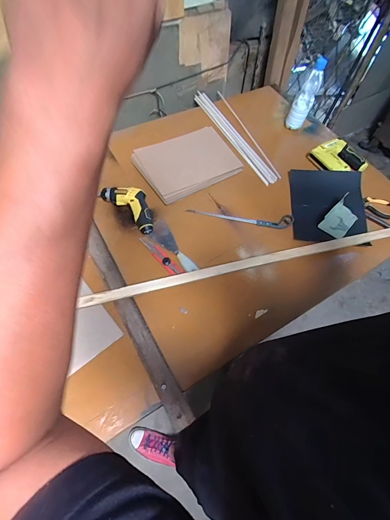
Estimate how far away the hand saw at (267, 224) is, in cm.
85.7
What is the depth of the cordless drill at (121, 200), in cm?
81.5
